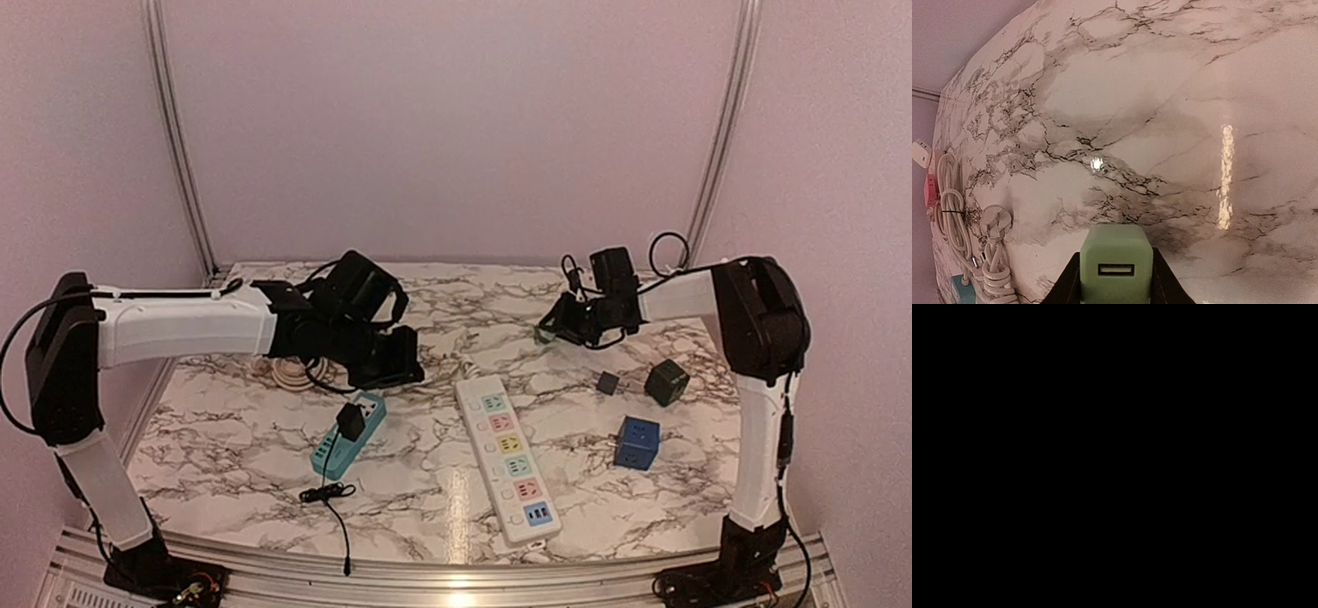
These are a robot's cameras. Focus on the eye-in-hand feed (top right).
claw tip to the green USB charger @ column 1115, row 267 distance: 0.9 inches
